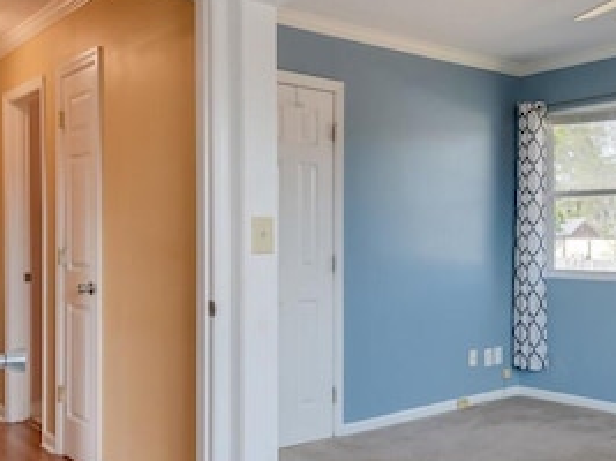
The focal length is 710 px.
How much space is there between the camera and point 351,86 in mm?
4495

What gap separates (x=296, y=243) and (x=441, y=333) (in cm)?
133

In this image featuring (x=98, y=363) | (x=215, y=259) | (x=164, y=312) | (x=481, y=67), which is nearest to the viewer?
(x=215, y=259)

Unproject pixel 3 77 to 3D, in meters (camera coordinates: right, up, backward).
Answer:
(-2.08, 1.05, -5.11)

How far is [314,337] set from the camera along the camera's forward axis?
4.27 m

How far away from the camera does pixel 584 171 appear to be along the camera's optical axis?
5054 mm

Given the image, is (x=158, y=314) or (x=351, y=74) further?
(x=351, y=74)

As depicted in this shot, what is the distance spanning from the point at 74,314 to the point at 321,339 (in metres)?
1.40

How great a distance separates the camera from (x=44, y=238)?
14.4ft

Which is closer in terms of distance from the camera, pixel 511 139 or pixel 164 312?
pixel 164 312

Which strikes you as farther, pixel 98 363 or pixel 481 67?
pixel 481 67

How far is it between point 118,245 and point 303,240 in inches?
46.3

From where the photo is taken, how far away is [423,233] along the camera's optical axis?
4.80m

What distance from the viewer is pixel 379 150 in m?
4.60

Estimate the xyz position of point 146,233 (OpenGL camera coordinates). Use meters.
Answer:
(-0.72, -0.02, -3.25)

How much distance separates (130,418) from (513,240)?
10.5ft

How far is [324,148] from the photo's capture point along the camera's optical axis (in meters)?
4.37

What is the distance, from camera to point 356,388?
443 centimetres

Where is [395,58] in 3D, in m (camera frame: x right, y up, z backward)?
(0.59, 1.12, -4.71)

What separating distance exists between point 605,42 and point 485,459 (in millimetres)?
2859

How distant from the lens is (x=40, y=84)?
178 inches

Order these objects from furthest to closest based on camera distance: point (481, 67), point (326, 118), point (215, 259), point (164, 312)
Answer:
point (481, 67) → point (326, 118) → point (164, 312) → point (215, 259)

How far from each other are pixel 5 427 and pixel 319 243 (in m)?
2.37
